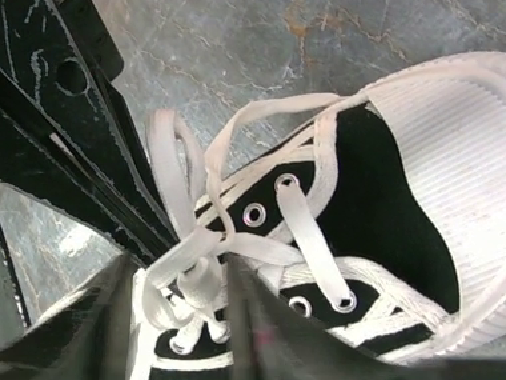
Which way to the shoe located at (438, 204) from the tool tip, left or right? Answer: right
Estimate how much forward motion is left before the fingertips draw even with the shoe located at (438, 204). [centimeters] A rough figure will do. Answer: 2 cm
